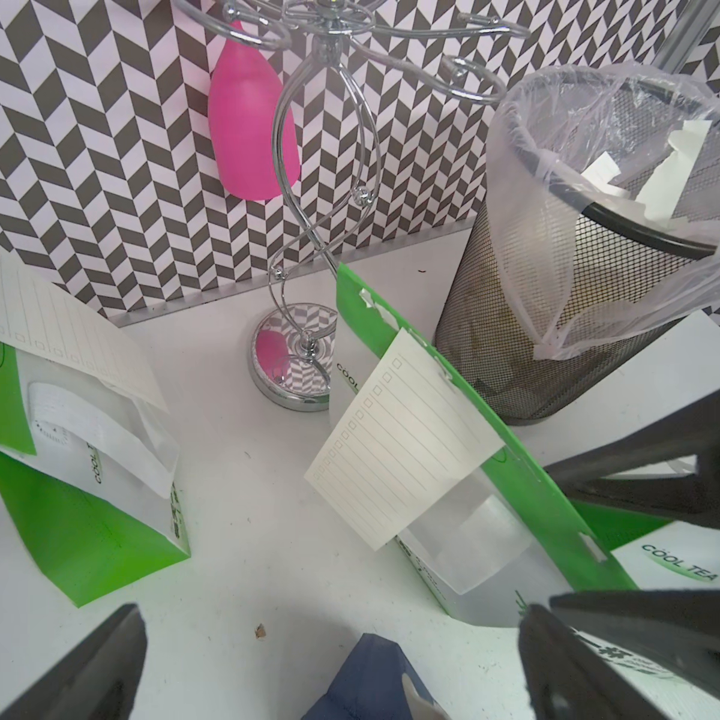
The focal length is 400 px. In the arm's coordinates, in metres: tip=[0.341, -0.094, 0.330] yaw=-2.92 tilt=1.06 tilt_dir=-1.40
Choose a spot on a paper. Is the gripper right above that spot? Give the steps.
Paper: pixel (409, 441)
Going straight down, the gripper lands at: (285, 657)
Offset right in the image ≈ 0.060 m
Offset up in the image ≈ 0.090 m
Image right, in the arm's axes = (cos(yaw), sin(yaw)) = (cos(-2.92), sin(-2.92)) = (-0.976, -0.220)
Image up, in the arm's axes = (-sin(yaw), cos(yaw)) = (0.220, -0.976)
Move = offset right × image right + offset up × image up = 0.060 × (-0.976, -0.220) + 0.090 × (0.220, -0.976) = (-0.039, -0.101) m
Target = tip + move = (0.341, -0.094) + (-0.039, -0.101) = (0.302, -0.195) m
Length of the move = √((-0.039)² + (-0.101)²) = 0.108 m
Lined up (within 0.02 m)? 0.108 ≥ 0.02, so no
